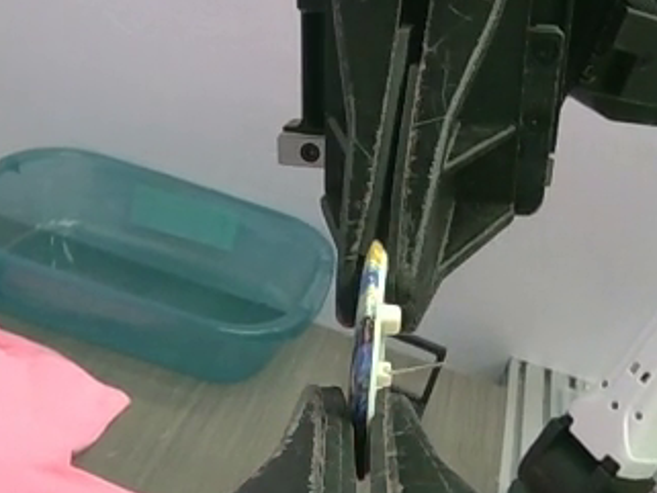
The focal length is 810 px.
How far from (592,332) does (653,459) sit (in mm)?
361

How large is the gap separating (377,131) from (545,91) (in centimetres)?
6.4

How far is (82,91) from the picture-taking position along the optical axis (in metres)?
0.908

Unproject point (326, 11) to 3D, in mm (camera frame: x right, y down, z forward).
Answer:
(0, -61, 214)

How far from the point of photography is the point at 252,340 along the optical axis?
0.721 meters

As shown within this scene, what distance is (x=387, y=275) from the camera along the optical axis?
0.154 metres

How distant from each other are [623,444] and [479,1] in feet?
1.413

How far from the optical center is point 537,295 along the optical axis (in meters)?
0.882

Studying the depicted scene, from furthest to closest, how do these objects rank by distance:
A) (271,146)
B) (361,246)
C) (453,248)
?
(271,146)
(453,248)
(361,246)

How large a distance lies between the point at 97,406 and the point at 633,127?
0.567 meters

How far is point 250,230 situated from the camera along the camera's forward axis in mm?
913

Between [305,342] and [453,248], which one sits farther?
[305,342]

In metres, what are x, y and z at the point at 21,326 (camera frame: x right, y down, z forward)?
(-0.285, 0.075, 0.760)

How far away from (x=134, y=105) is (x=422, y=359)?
419 millimetres

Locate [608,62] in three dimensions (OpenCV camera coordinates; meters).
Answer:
(0.106, -0.069, 0.303)

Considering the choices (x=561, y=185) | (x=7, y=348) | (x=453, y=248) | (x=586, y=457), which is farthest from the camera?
(x=561, y=185)

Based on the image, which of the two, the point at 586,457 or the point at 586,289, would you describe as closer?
the point at 586,457

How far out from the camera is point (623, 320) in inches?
34.26

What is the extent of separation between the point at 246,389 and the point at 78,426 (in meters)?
0.160

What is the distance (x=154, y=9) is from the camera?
2.797 ft

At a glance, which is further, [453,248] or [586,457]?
[586,457]

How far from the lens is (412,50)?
18.1 cm

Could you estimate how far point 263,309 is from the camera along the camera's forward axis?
88.4 cm
